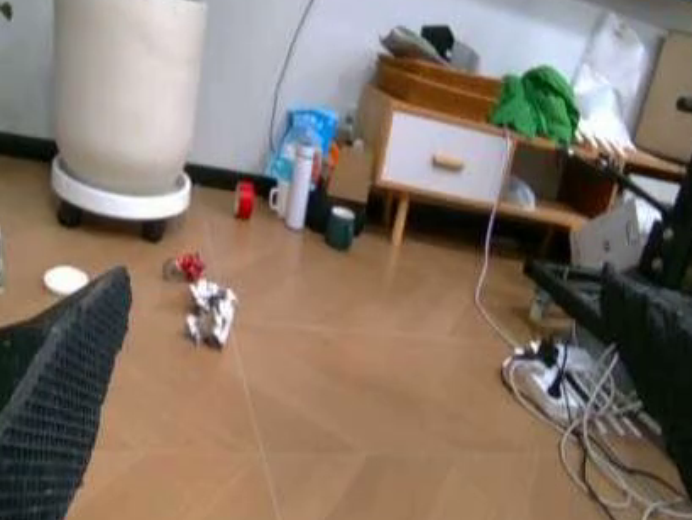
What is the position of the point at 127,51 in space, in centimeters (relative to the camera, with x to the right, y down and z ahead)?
(-54.7, -39.0, 132.3)

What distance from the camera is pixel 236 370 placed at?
3.665ft

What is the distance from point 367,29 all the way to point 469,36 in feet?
1.425

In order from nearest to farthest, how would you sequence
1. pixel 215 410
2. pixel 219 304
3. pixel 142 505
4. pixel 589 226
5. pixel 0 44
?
pixel 142 505 → pixel 215 410 → pixel 219 304 → pixel 0 44 → pixel 589 226

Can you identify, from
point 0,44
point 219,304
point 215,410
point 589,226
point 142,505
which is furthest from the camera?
point 589,226

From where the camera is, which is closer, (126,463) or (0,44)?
(126,463)

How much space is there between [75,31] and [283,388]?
86.4cm

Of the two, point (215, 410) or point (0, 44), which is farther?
point (0, 44)

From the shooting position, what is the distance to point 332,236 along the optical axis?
182.2 centimetres

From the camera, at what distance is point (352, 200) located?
192.1cm

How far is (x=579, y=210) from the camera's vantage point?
2.322 m

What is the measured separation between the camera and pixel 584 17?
7.783 feet

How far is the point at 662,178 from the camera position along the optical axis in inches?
91.94

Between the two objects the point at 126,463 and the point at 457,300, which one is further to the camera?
the point at 457,300

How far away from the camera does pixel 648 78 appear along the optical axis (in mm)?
2554

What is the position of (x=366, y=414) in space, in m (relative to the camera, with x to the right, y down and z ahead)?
(0.038, 0.236, 1.112)

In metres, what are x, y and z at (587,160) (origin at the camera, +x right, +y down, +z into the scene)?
(0.987, -0.307, 2.311)

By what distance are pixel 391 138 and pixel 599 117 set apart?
102.3 centimetres

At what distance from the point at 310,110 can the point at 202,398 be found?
1178mm

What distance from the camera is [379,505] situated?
0.912m

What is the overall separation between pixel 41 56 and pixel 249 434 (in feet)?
4.446

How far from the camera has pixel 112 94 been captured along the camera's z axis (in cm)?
134.1

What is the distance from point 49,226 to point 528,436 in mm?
1283
